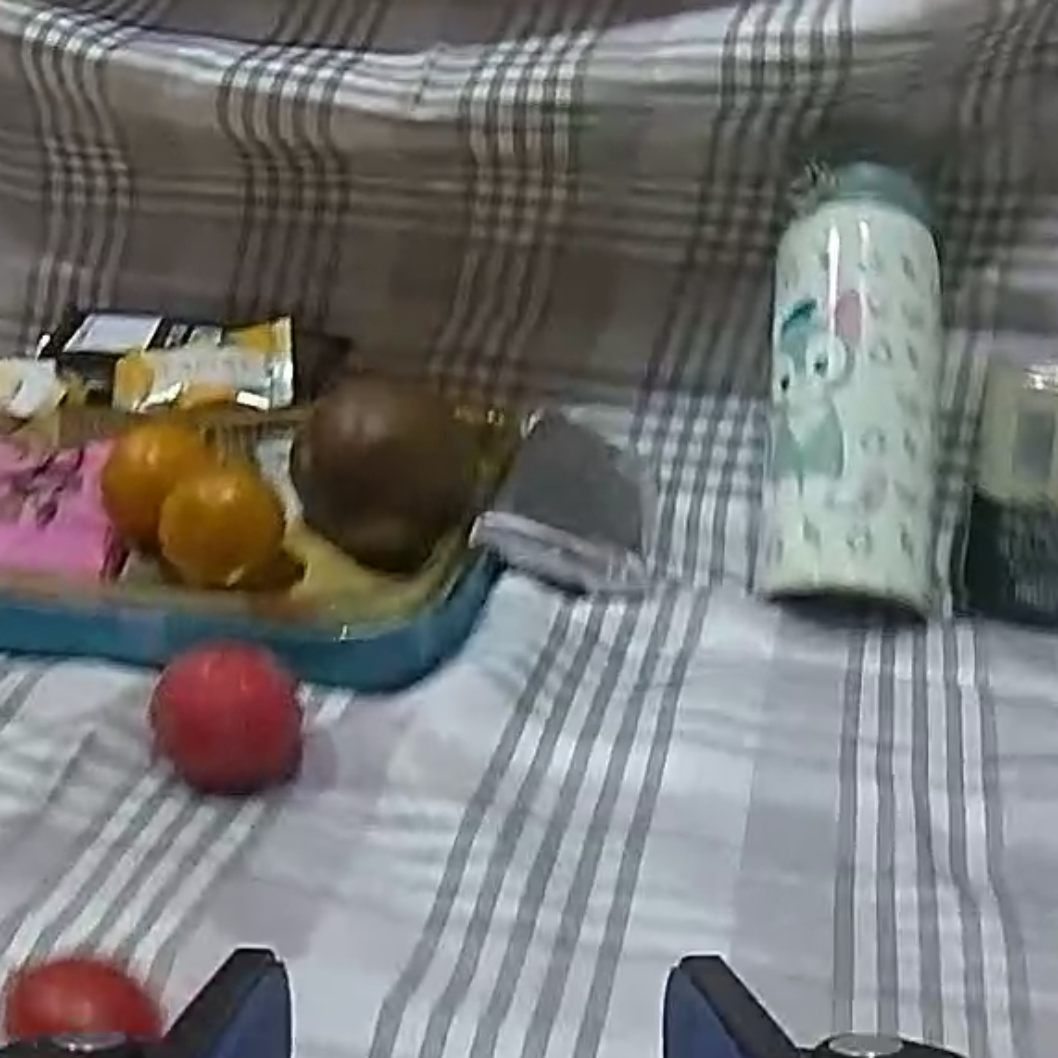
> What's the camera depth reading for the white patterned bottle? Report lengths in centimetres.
About 46.4 centimeters.
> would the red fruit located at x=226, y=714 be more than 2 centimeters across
Yes.
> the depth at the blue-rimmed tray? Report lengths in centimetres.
About 42.0 centimeters.
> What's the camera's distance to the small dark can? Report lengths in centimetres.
About 45.2 centimeters.
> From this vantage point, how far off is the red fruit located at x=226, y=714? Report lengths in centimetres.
About 36.1 centimeters.
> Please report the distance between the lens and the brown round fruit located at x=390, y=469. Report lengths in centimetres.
About 44.4 centimeters.
